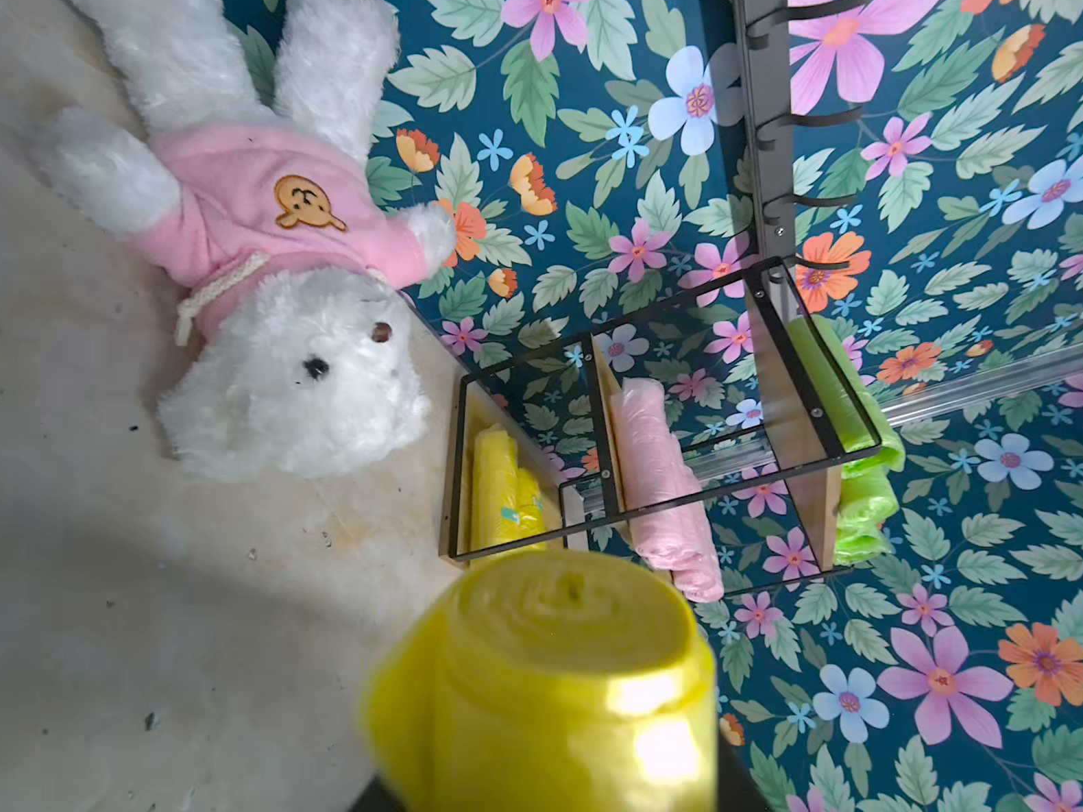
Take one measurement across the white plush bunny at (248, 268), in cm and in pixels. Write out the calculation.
Actual span: about 23.0 cm
Opposite edges: (248, 75), (248, 476)
Span in the image = 476 - 75 = 401 px
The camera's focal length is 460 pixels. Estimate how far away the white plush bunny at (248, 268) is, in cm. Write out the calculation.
Depth = focal length * actual span / span in the image = 460 * 23.0 / 401 = 26.4 cm
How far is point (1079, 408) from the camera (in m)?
0.71
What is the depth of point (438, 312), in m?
0.56
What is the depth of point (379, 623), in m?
0.34
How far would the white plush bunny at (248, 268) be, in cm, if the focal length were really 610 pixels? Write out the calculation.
Depth = focal length * actual span / span in the image = 610 * 23.0 / 401 = 35.0 cm
